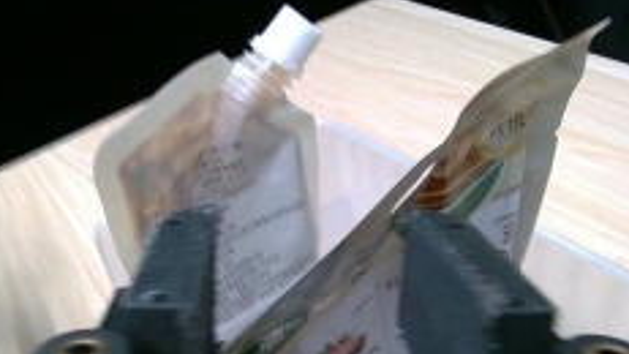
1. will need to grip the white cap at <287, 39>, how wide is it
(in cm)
approx. 1.7 centimetres
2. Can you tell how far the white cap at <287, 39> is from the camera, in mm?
approx. 206 millimetres
